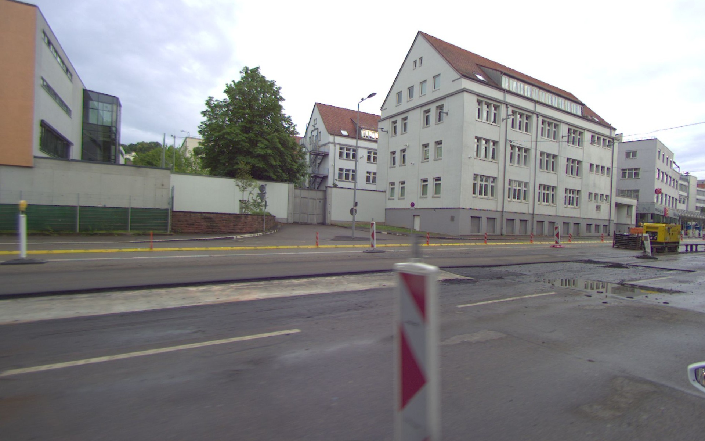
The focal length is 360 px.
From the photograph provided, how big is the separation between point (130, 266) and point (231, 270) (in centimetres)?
242

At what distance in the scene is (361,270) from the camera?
9951 mm

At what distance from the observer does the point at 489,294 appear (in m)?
7.17

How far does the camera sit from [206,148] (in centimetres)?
3950

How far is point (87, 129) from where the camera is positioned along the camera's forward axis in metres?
42.7

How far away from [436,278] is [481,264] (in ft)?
12.0

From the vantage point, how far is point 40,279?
721 centimetres

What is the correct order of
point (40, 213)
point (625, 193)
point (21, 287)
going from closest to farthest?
point (21, 287) < point (40, 213) < point (625, 193)

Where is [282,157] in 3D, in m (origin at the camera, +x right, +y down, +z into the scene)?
(-8.52, -7.40, 42.15)

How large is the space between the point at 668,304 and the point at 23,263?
14.3 meters

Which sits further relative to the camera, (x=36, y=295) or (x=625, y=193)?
(x=625, y=193)

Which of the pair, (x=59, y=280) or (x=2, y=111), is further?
(x=2, y=111)

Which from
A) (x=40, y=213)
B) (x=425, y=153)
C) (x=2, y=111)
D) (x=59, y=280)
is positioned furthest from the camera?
(x=425, y=153)

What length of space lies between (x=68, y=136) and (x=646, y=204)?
3369 inches

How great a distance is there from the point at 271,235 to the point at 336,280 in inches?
713

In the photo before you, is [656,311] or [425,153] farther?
[425,153]

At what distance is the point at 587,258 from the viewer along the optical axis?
14574 mm

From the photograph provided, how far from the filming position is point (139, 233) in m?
22.1

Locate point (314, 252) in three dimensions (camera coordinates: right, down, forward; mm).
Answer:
(-1500, 1034, 13411)

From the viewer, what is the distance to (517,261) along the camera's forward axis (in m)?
13.3

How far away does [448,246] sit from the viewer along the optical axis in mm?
17964

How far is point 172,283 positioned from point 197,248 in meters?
7.34

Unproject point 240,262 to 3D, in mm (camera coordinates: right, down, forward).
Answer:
(-3151, 1044, 9954)
